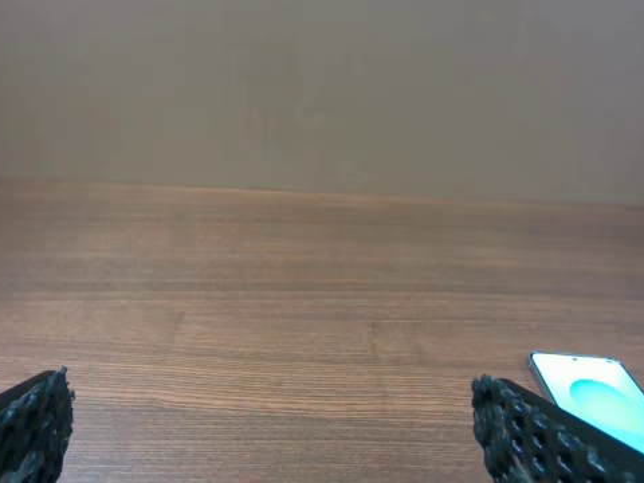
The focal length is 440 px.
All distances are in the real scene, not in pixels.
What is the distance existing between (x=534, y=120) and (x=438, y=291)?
321 millimetres

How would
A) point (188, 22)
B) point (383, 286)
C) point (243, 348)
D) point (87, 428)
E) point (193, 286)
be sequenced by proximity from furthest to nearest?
point (188, 22)
point (383, 286)
point (193, 286)
point (243, 348)
point (87, 428)

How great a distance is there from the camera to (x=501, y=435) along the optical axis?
9.4 centimetres

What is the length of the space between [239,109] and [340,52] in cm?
14.8

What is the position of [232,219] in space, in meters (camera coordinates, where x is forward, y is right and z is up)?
(0.545, -0.114, 0.028)

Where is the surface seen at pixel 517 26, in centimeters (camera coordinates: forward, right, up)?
(54.9, 23.5, 26.2)

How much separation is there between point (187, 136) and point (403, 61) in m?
0.30

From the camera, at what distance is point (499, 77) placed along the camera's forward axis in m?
0.58

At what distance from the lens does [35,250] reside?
0.45 m

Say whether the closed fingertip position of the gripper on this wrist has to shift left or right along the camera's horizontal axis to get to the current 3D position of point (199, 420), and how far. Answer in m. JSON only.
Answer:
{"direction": "left", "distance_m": 0.074}

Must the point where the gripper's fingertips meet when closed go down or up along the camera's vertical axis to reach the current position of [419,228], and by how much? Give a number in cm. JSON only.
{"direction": "up", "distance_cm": 5.0}

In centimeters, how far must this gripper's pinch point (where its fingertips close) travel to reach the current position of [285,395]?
23.2

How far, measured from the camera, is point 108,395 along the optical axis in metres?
0.29

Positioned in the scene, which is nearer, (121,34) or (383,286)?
(383,286)

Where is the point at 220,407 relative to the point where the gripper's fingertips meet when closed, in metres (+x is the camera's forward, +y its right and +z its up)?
(0.203, -0.061, -0.082)

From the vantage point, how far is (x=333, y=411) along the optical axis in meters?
0.30

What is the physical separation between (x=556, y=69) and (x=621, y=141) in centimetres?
15.2

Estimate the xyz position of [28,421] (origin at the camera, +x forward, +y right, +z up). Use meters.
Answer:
(0.075, -0.055, -0.034)

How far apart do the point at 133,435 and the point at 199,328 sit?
0.359ft

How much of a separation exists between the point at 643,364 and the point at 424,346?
0.18 m

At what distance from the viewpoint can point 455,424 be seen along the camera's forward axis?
1.007 ft

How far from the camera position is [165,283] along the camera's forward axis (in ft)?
1.36

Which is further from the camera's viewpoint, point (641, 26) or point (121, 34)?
point (641, 26)

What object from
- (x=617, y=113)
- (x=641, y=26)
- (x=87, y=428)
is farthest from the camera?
(x=617, y=113)

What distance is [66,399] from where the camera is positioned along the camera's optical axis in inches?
3.52

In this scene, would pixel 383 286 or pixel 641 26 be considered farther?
pixel 641 26

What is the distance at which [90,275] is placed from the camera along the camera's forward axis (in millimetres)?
414
